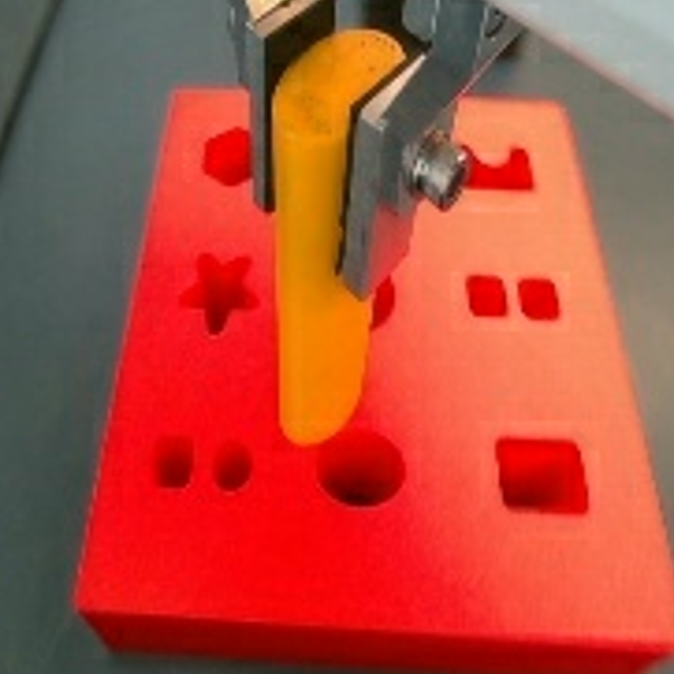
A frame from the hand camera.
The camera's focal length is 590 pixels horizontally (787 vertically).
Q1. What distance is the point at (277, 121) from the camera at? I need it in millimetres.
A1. 124 mm

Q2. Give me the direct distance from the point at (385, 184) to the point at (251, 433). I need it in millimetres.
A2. 149 mm

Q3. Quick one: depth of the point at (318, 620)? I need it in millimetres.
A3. 215 mm

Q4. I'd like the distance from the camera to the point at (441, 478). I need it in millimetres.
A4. 242 mm

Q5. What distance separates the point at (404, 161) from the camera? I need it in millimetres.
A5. 110 mm

